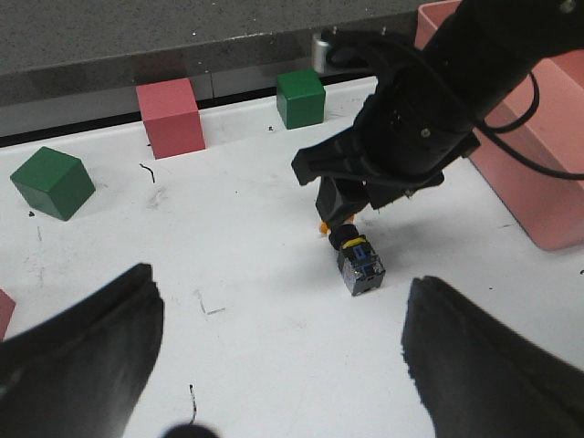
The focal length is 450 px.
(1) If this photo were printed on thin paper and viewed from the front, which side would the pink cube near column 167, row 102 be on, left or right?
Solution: Left
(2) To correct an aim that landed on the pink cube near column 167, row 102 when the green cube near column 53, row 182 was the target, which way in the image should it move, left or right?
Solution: Left
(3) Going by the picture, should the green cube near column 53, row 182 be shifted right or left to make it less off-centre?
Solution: Right
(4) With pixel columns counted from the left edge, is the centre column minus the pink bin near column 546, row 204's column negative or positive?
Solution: Negative
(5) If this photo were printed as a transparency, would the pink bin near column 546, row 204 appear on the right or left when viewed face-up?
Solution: Right
